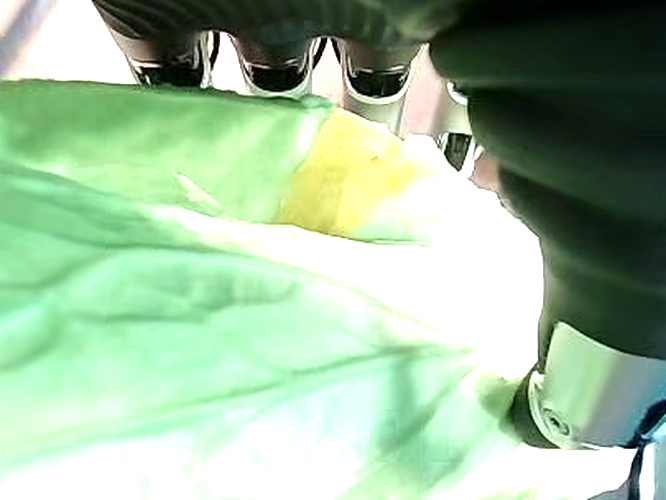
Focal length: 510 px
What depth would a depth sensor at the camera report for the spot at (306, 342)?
9.9 centimeters
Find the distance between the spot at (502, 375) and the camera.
10.2 centimeters
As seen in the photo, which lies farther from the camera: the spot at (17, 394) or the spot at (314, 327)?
The spot at (314, 327)
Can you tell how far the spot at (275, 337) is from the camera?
9.8 centimeters
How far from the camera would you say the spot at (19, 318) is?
8.4 centimeters
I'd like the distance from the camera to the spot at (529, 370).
9.9 centimeters
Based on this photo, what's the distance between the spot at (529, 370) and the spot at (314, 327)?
4.3 centimeters
